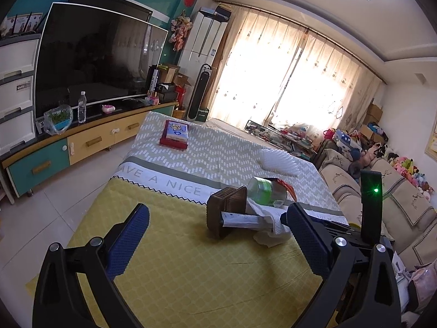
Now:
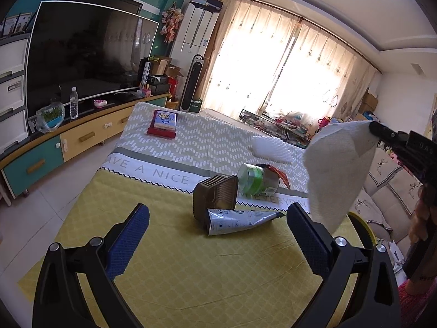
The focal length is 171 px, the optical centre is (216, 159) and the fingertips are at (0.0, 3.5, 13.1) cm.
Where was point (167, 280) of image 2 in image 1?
[182, 287]
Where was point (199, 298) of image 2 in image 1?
[211, 303]
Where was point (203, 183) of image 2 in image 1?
[215, 195]
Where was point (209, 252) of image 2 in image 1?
[220, 260]
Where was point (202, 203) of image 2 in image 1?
[215, 215]
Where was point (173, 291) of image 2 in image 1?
[187, 297]
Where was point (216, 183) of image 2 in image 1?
[227, 194]
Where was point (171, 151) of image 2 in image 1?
[183, 163]
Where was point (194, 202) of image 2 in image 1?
[208, 214]
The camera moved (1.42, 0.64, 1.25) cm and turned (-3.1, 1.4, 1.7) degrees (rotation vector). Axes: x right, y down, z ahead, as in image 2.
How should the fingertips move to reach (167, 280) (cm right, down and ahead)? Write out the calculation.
In image 1: (182, 287)
Lens distortion: too large to triangulate
Estimated depth: about 14.6 cm
Right of the camera: about -5.3 cm
Down from the camera: about 13.2 cm
From the fingertips = (right, down, depth) - fingertips = (-5.3, 13.2, 14.6) - (0.0, 3.5, 13.1) = (-5.3, 9.7, 1.5) cm
Between the fingers? no
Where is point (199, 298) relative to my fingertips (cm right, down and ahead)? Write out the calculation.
In image 1: (211, 303)
Lens distortion: too large to triangulate
Estimated depth: about 13.9 cm
Right of the camera: about -1.8 cm
Down from the camera: about 15.0 cm
From the fingertips = (right, down, depth) - fingertips = (-1.8, 15.0, 13.9) - (0.0, 3.5, 13.1) = (-1.8, 11.5, 0.8) cm
Between the fingers? no
